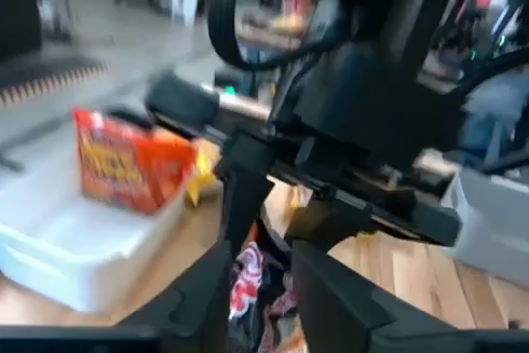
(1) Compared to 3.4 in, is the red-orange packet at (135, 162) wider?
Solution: Yes.
